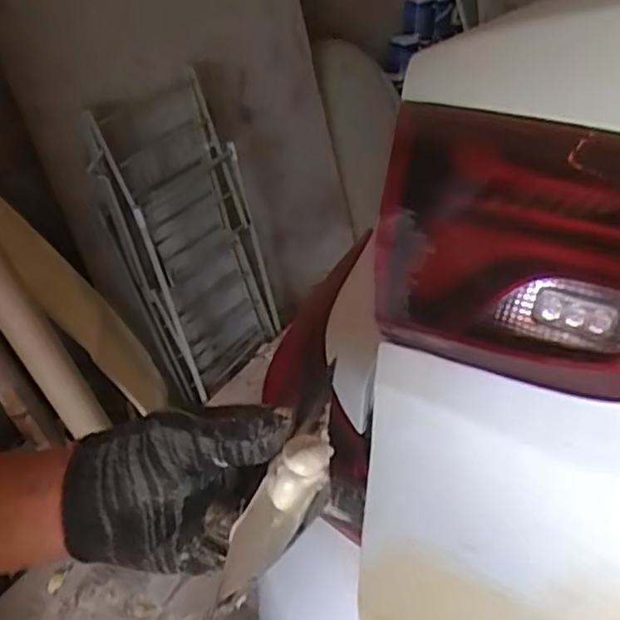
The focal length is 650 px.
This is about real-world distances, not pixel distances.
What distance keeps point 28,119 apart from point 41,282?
26.3 centimetres

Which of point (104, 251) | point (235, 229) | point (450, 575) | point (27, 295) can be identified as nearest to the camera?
point (450, 575)

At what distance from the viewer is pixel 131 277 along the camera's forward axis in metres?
1.280

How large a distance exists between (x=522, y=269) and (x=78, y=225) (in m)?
1.049

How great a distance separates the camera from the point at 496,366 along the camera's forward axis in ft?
1.003

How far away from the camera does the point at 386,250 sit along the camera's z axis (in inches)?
12.63

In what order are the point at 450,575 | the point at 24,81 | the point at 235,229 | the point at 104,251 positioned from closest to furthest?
the point at 450,575 → the point at 24,81 → the point at 104,251 → the point at 235,229

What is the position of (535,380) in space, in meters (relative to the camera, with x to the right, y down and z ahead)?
(0.102, 0.032, 0.295)

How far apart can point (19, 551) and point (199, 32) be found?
865mm

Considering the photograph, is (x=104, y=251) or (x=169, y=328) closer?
(x=104, y=251)

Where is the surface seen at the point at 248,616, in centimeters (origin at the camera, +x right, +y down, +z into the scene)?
(-11.8, 58.4, 124.2)

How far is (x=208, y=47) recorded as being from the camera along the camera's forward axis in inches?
40.20

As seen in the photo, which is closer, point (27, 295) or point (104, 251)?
point (27, 295)

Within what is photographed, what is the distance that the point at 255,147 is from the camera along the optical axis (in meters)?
1.262

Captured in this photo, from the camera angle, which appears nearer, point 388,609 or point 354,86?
point 388,609

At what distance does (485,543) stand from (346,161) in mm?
1155

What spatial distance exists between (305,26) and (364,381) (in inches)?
29.86

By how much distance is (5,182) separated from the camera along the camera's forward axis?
3.610 feet

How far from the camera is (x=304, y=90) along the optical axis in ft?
3.859

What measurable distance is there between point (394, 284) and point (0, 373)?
973 millimetres

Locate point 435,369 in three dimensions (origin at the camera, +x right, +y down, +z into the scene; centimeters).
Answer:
(6.3, 3.0, 32.8)

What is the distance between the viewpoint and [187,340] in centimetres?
151.1

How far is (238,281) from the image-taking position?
4.897 feet
